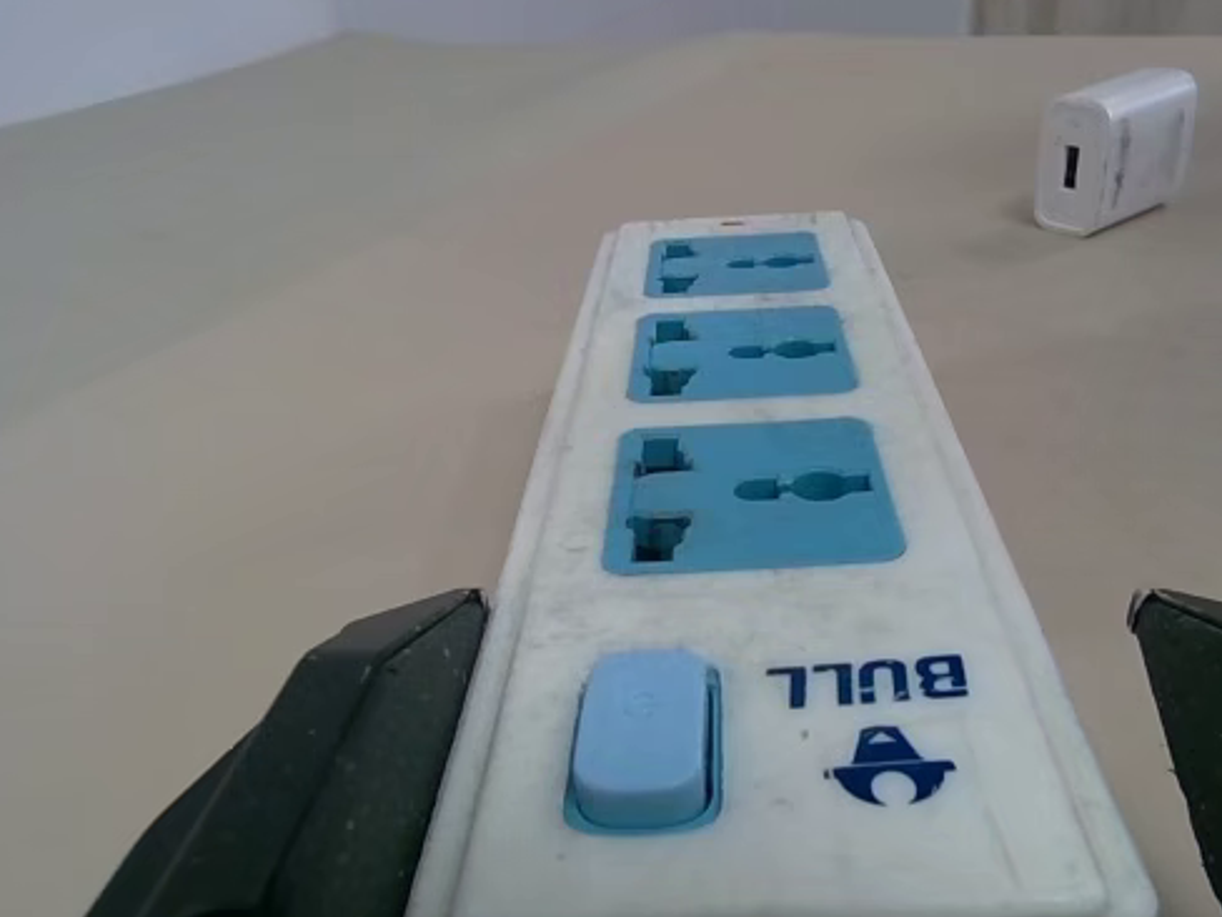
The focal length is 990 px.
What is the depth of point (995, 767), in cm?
7.7
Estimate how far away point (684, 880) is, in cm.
7.0
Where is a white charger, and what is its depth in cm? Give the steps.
Location: (1118, 149)
Opposite edges: (1105, 229), (1124, 75)
Span in pixels = sqrt((1124 - 1105)^2 + (229 - 75)^2) = 155 px
Physical span: about 4.3 cm
Depth = focal length * physical span / span in pixels = 990 * 4.3 / 155 = 27.5 cm
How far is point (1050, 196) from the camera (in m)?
0.282
